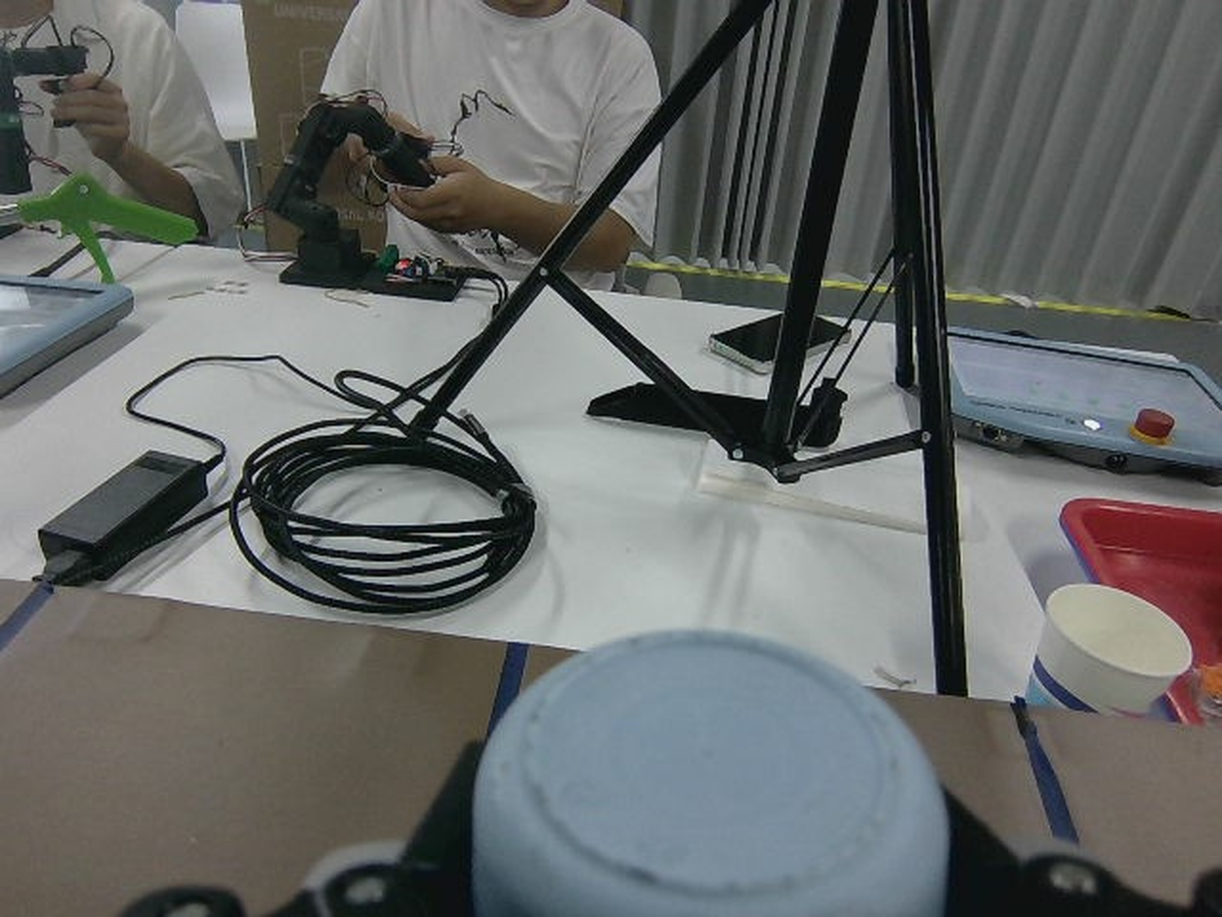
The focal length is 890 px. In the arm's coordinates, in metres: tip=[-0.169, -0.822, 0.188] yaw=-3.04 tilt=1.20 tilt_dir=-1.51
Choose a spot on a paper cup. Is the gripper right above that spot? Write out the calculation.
Paper cup: at (1117, 660)
Spot straight below the gripper: below the image
Error right in the image ≈ 0.261 m
Error up in the image ≈ 0.239 m
Image right, in the arm's axes = (cos(yaw), sin(yaw)) = (cos(-3.04), sin(-3.04)) = (-0.995, -0.101)
Image up, in the arm's axes = (-sin(yaw), cos(yaw)) = (0.101, -0.995)
Move = error right × image right + error up × image up = 0.261 × (-0.995, -0.101) + 0.239 × (0.101, -0.995) = (-0.236, -0.264) m
Target = tip + move = (-0.169, -0.822) + (-0.236, -0.264) = (-0.405, -1.086) m
Length of the move = √((-0.236)² + (-0.264)²) = 0.354 m
Lined up (within 0.02 m)? 0.354 ≥ 0.02, so no
